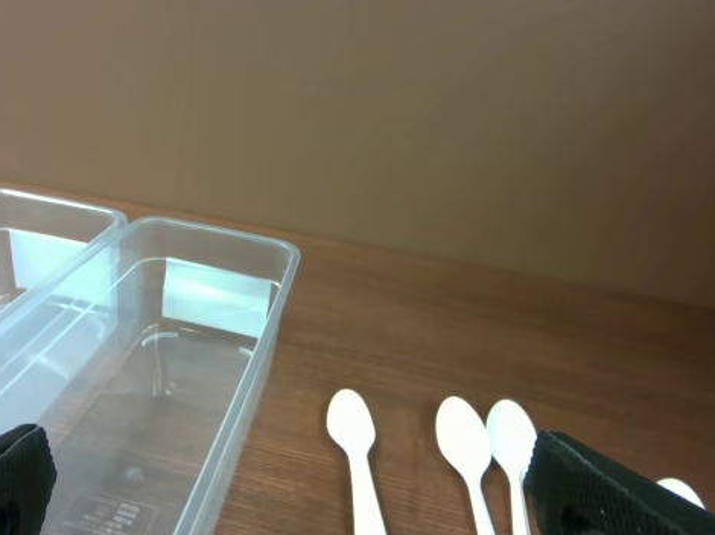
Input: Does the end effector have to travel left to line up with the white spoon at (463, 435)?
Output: No
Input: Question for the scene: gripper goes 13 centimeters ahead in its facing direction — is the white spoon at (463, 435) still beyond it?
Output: Yes
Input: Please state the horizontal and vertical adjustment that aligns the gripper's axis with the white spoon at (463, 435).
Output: 12.1 centimeters right, then 17.9 centimeters down
